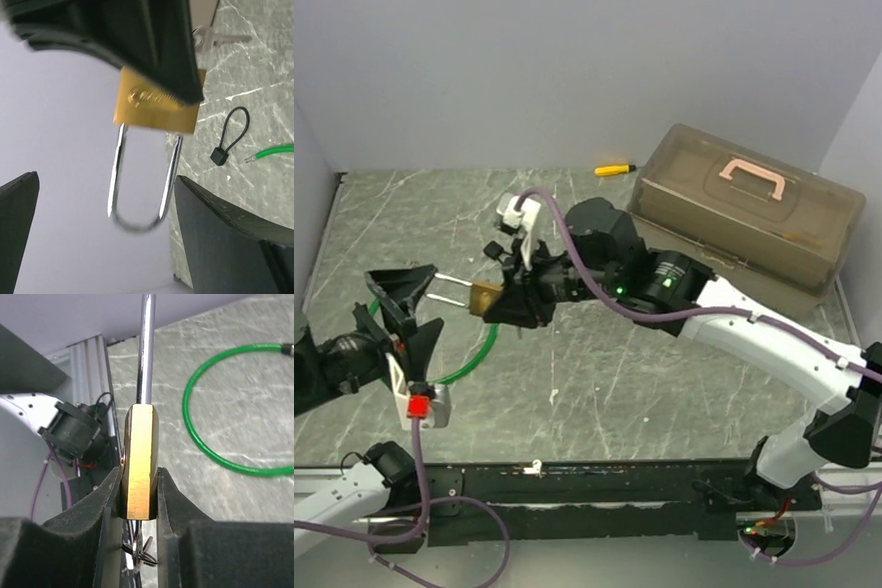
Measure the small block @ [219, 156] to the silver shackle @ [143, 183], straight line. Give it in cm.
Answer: around 29.3 centimetres
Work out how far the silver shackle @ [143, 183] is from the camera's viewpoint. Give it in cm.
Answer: around 83.7 centimetres
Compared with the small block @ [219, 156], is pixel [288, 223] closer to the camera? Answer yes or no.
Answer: yes
